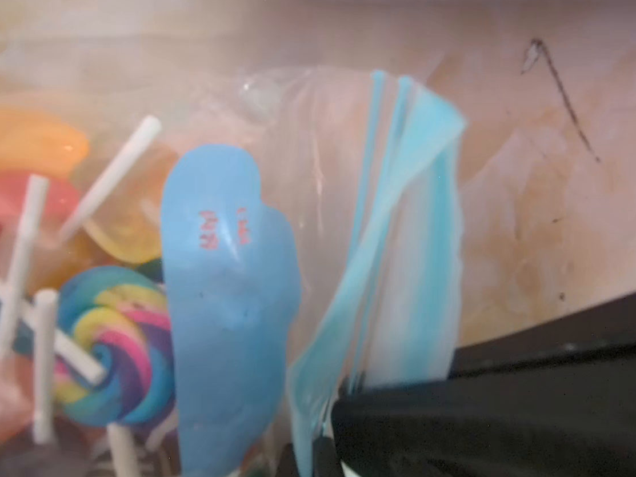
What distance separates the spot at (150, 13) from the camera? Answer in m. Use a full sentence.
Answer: The spot at (150, 13) has a depth from the camera of 0.073m.
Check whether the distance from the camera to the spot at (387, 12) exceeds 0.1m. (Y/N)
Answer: N
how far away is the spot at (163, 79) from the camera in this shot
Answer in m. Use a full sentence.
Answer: The depth of the spot at (163, 79) is 0.076m.
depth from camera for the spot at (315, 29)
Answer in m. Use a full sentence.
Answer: Along the camera's viewing axis, the spot at (315, 29) is 0.081m out.
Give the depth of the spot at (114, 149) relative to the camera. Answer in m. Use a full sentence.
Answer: The spot at (114, 149) lies at roughly 0.075m from the camera.
